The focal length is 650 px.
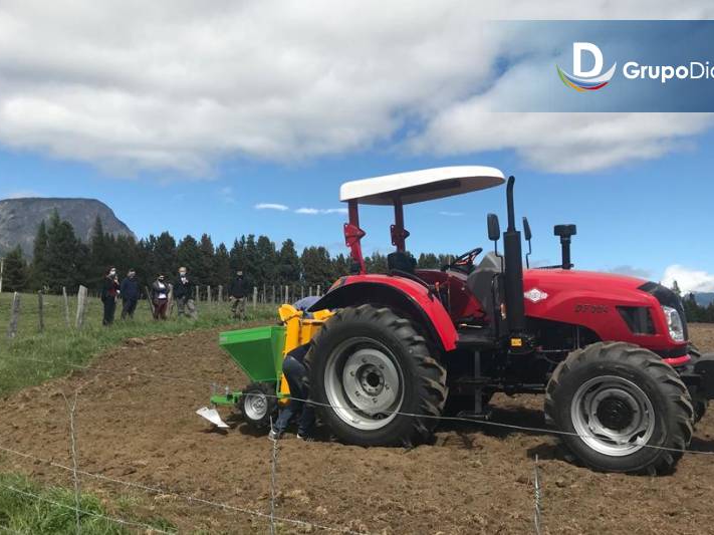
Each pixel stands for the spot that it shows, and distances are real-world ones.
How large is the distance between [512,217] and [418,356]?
4.64ft

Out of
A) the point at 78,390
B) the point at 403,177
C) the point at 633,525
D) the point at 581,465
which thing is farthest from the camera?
the point at 78,390

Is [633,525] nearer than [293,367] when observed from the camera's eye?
Yes

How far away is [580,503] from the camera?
13.4 ft

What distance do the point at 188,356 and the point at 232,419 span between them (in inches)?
166

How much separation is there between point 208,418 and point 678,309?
452 centimetres

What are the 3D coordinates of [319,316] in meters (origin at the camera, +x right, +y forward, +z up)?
(-0.38, 6.68, -0.51)

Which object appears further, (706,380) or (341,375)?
(341,375)

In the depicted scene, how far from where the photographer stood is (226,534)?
376cm

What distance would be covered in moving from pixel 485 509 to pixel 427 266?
3.08m

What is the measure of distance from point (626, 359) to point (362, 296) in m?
2.45

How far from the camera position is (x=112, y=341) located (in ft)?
39.6

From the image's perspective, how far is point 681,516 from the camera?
387 cm

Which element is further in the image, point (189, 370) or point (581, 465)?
point (189, 370)

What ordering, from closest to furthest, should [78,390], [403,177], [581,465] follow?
[581,465]
[403,177]
[78,390]

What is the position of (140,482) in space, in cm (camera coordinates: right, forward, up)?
(-162, 481, -161)

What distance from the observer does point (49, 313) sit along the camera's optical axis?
29.7 metres

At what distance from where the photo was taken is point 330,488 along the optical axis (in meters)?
4.51

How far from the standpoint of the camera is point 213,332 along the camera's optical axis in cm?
1407

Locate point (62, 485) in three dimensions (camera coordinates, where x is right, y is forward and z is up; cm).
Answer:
(-218, 477, -161)

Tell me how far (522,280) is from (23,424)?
553cm

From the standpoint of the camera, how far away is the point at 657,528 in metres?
3.70

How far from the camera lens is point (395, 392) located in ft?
18.6
